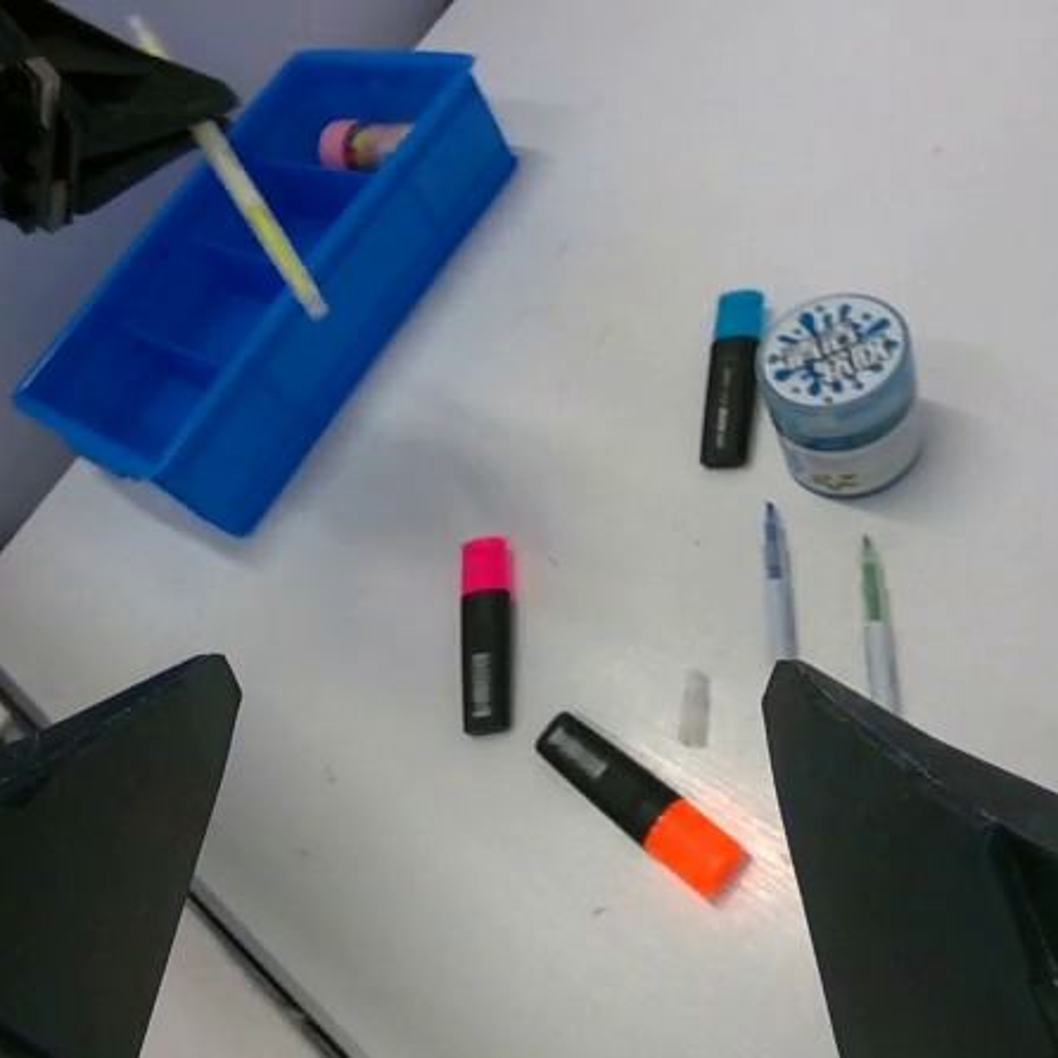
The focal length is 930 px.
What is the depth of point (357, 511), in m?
0.567
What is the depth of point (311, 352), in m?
0.583
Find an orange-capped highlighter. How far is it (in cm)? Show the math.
Position in the image: (670, 829)
Edges: (548, 725), (729, 878)
Size in pixels = sqrt((729 - 548)^2 + (878 - 725)^2) = 237 px
True size: about 10.6 cm
Distance = focal length * true size / size in pixels = 930 * 10.6 / 237 = 41.6 cm
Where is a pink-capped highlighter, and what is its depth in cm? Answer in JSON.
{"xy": [487, 556], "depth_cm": 48.9}
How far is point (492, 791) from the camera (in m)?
0.440
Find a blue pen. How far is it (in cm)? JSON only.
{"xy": [776, 558], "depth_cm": 43.3}
